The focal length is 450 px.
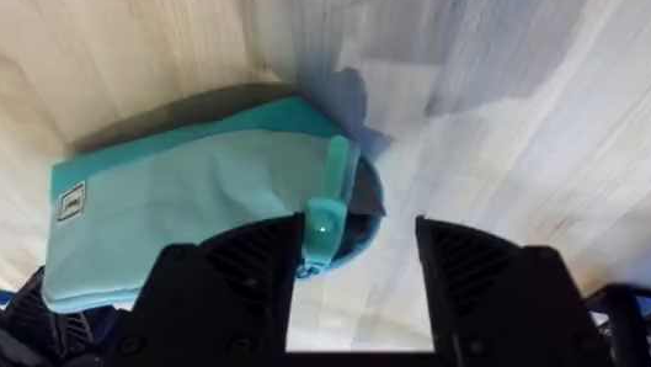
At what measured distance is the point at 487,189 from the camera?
274 millimetres

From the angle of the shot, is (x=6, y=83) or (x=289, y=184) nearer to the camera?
(x=289, y=184)

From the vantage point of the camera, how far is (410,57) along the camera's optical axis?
0.21m

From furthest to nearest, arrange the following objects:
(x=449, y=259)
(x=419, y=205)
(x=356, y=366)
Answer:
(x=419, y=205), (x=449, y=259), (x=356, y=366)

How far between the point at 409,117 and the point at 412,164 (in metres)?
0.04

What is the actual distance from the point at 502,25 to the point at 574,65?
0.129ft

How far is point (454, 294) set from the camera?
129 mm

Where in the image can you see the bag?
[191,201]

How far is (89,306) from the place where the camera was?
24.9 cm

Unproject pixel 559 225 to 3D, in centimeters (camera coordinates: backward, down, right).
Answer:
(-29.2, 2.9, 15.7)

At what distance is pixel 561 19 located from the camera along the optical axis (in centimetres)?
17.8

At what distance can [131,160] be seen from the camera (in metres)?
0.26

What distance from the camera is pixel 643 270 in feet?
1.04

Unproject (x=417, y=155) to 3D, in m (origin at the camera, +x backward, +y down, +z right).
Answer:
(-0.262, -0.016, 0.054)

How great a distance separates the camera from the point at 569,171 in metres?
0.25

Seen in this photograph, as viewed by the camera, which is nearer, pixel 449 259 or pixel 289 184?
pixel 449 259

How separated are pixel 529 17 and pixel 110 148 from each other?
24.1 cm

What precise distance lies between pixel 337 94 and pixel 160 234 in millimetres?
115
